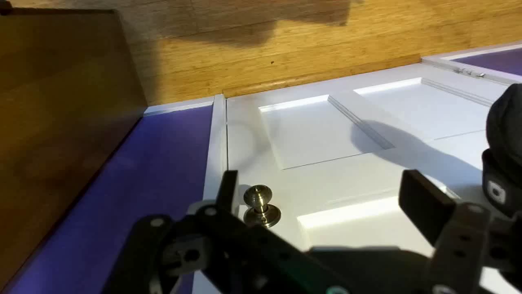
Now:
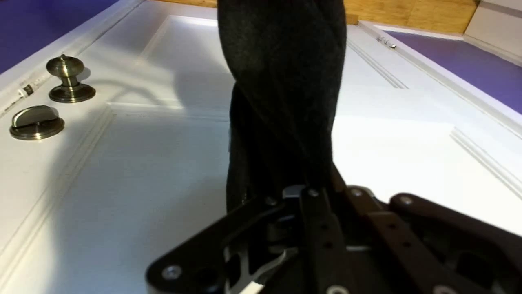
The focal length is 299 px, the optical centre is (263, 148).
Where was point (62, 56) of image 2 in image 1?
[255, 187]
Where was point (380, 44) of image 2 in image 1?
[463, 75]
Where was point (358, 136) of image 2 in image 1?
out of view
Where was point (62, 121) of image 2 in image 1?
hidden
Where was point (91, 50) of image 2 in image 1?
[231, 165]
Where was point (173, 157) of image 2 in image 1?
hidden
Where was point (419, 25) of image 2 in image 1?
[482, 43]
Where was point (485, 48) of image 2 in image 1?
out of view
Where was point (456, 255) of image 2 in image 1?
on the gripper
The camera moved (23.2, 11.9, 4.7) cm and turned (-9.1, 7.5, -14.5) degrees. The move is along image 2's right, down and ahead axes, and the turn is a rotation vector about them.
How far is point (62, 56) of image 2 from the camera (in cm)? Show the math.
Same point in image 1: (255, 187)
Lens distortion: small
With the camera's turn undone = (255, 187) rotated by (9.1, -7.5, 14.5) degrees = (212, 132)
Shift in x = 212 - 62 = 150 px
Pixels from centre = 212 - 263 = -51 px
Depth = (focal length * move right - pixels from centre * move ahead) / shift = (299 * 23.2 - (-51) * 4.7) / 150 = (6936.8 - (-239.7)) / 150 = 7176.5 / 150 = 47.8 cm
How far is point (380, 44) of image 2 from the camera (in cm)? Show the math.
Same point in image 1: (463, 75)
Lens distortion: small
With the camera's turn undone = (463, 75) rotated by (9.1, -7.5, 14.5) degrees = (434, 77)
Shift in x = 434 - 380 = 54 px
Pixels from centre = 434 - 263 = 171 px
Depth = (focal length * move right - pixels from centre * move ahead) / shift = (299 * 23.2 - 171 * 4.7) / 54 = (6936.8 - 803.7) / 54 = 6133.1 / 54 = 113.6 cm
